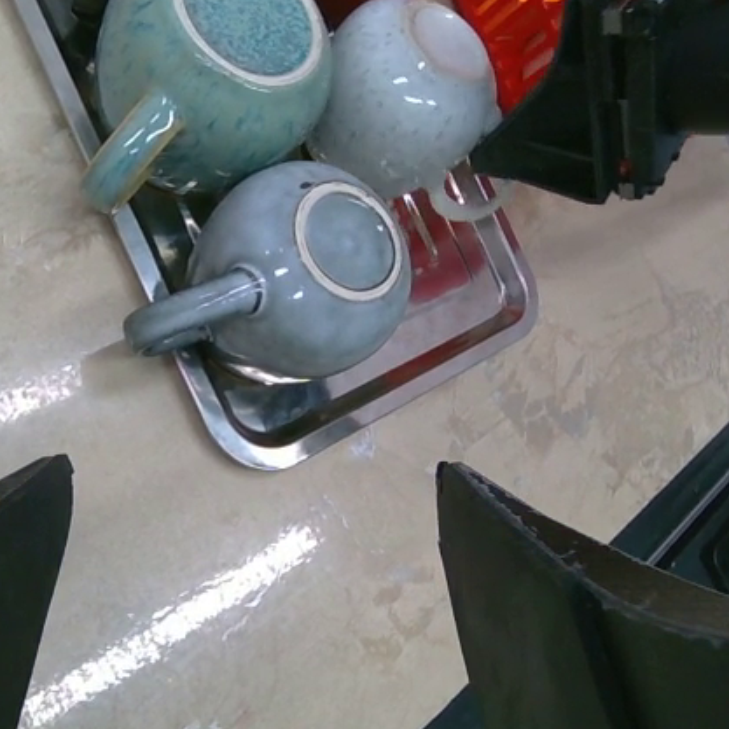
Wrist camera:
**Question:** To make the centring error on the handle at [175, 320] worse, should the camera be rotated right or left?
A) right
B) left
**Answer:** A) right

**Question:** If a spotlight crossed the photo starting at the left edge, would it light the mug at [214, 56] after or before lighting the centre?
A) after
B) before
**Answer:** B) before

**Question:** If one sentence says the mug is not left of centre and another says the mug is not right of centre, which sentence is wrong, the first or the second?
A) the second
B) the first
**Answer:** B) the first

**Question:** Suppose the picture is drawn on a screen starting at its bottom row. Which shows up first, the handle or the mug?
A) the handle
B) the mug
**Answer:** A) the handle

